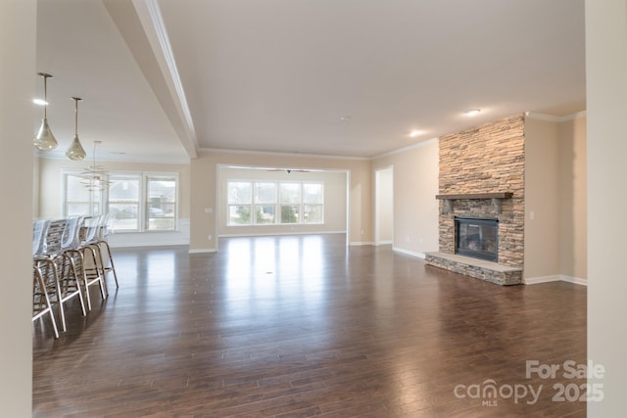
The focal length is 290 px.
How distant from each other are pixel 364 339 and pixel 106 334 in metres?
2.54

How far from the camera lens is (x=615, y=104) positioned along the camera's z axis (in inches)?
41.0

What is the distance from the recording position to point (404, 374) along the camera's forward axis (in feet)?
7.27

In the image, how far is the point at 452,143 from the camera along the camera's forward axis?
6.04 m

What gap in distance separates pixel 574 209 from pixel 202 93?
604 cm

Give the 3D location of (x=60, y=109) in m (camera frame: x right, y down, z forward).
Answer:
(-3.83, -1.51, 4.40)

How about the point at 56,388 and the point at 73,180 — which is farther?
the point at 73,180

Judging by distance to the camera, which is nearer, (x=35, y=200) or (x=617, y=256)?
(x=617, y=256)

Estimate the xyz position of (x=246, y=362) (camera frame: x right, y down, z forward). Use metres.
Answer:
(-0.55, 1.26, 2.38)

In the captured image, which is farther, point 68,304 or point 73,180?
point 73,180

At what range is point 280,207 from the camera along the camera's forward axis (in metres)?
12.1

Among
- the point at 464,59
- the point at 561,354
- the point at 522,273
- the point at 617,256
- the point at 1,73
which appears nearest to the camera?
the point at 1,73

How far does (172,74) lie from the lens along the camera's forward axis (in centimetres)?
312

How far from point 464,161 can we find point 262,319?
4.85 m

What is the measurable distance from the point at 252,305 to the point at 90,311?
1895mm

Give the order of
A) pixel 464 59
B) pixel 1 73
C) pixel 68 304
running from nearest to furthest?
pixel 1 73 → pixel 464 59 → pixel 68 304

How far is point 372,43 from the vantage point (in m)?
2.66

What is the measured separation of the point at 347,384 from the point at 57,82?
4470 millimetres

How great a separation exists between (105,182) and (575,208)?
36.0ft

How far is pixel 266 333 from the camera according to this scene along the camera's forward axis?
9.57 ft

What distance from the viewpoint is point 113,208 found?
28.7 ft

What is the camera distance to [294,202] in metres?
12.3

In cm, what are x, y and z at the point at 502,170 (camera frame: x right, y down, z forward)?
(326, -66, 503)
